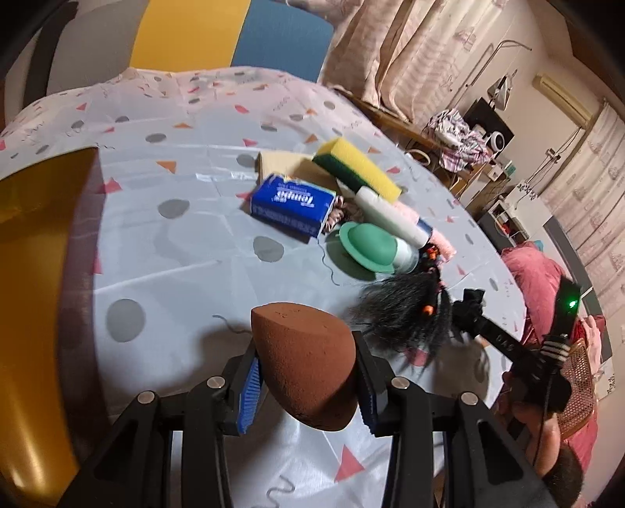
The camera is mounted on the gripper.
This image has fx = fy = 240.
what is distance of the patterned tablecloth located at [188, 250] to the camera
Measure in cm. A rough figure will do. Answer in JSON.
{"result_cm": 17}

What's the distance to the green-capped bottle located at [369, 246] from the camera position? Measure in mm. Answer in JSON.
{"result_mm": 229}

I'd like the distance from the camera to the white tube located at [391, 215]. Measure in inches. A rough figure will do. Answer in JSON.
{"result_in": 10}

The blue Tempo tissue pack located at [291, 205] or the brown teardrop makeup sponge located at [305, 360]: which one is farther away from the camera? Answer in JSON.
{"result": "blue Tempo tissue pack"}

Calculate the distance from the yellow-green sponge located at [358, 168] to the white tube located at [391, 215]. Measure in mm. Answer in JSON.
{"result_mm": 63}

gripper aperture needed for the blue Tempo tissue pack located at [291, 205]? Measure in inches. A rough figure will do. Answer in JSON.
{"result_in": 3}

